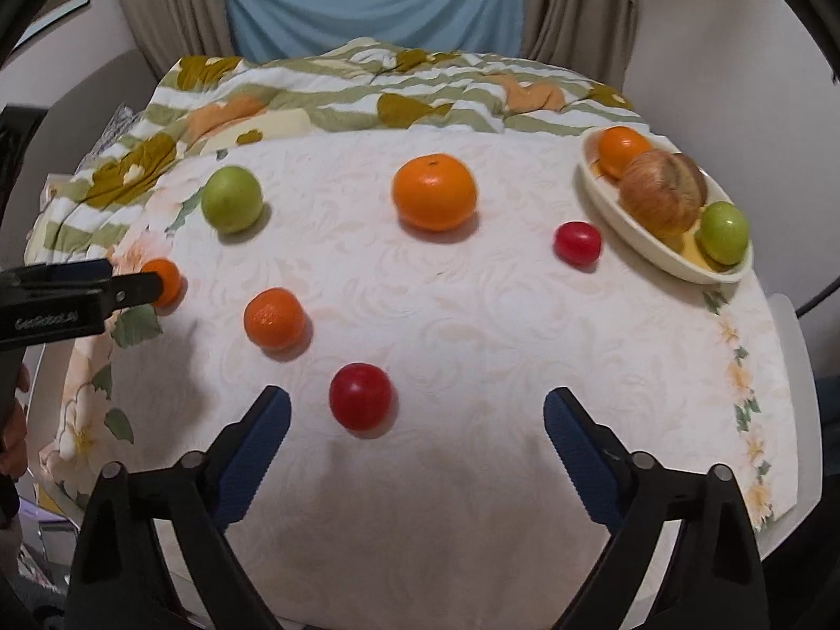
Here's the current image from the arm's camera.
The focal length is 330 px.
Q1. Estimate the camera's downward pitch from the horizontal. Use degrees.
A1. 61 degrees

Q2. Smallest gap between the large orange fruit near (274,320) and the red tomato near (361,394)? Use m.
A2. 0.036 m

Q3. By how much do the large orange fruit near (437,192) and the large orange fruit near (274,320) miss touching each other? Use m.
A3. 0.085 m

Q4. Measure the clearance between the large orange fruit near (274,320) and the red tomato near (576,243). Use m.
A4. 0.165 m

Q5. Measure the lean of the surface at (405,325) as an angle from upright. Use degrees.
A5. 90 degrees

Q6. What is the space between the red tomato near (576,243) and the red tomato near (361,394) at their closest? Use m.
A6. 0.141 m

